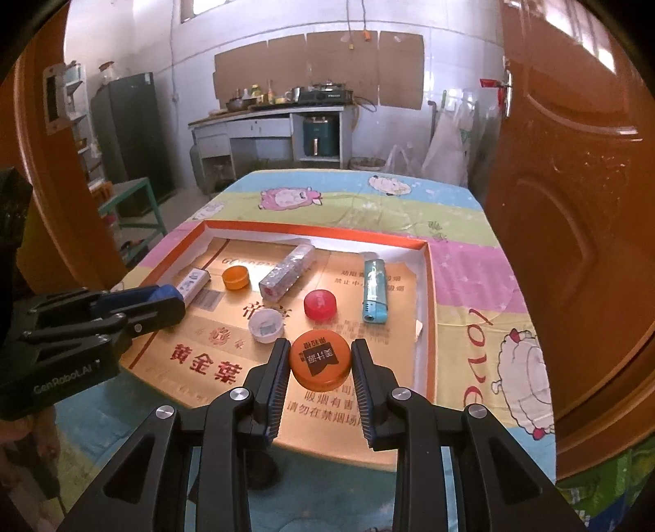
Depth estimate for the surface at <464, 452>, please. 5.5 centimeters from the camera.
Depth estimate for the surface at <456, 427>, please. 6.3 centimeters from the camera.
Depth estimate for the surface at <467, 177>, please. 110.9 centimeters from the camera.
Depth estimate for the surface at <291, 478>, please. 12.8 centimeters from the camera.
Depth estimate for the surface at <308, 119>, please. 143.0 centimeters from the camera.
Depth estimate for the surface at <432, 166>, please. 119.5 centimeters from the camera.
